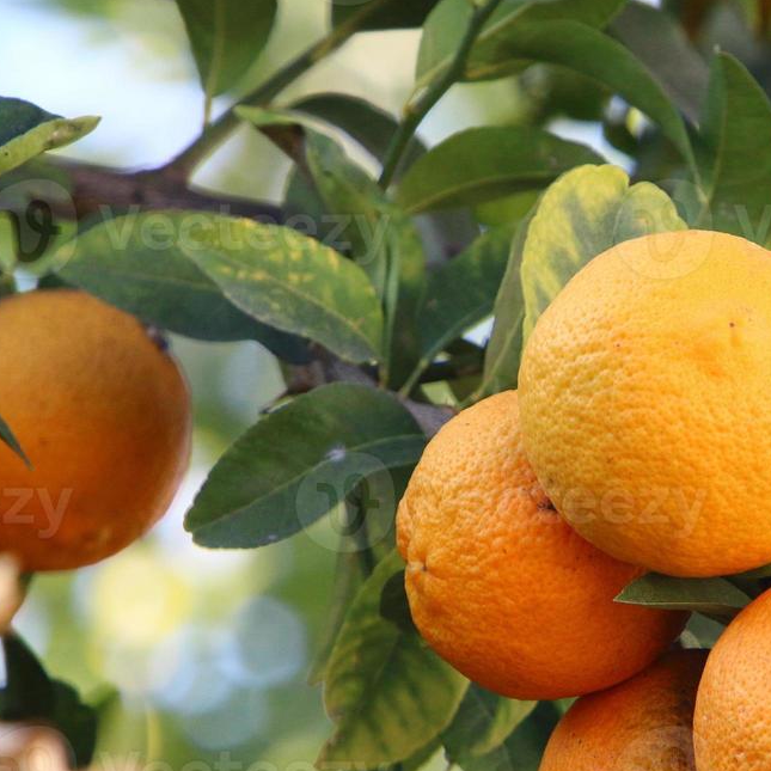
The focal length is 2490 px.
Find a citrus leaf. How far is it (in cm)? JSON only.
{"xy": [304, 466], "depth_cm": 63.2}
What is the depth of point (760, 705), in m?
0.518
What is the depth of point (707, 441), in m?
0.521
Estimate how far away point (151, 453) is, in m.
0.738
